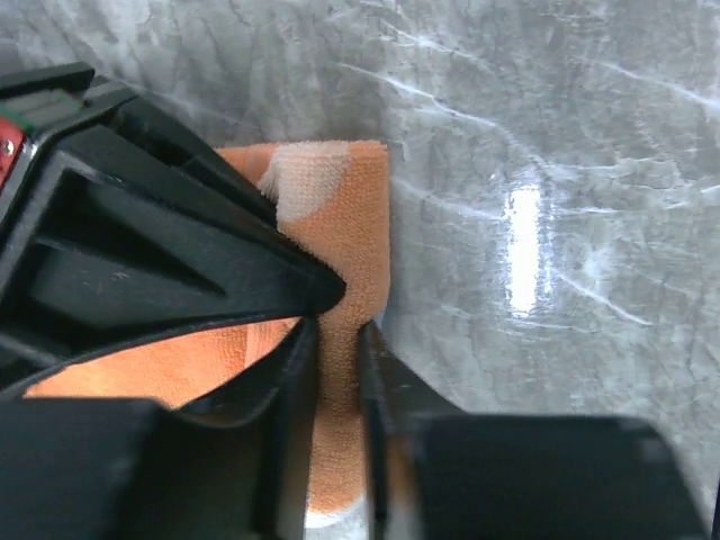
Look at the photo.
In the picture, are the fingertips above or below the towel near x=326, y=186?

Below.

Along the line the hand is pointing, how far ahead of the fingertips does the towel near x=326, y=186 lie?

Approx. 19 millimetres.

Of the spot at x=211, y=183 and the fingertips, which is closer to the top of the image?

The spot at x=211, y=183.

